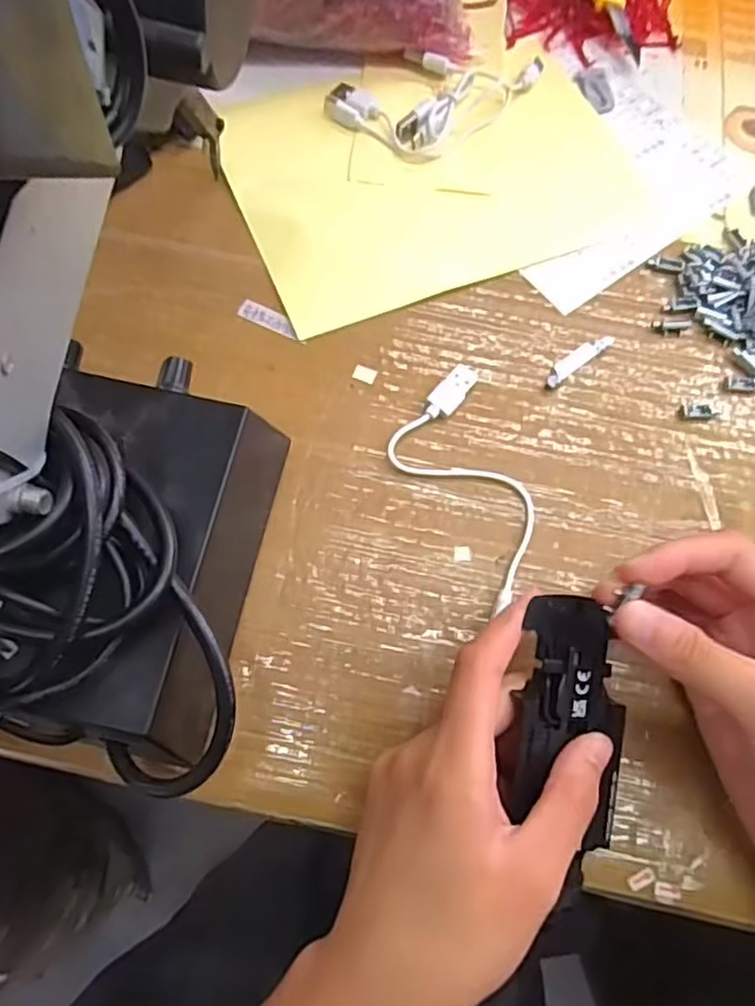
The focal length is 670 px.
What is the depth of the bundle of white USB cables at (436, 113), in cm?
38.8
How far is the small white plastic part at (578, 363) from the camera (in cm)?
33.3
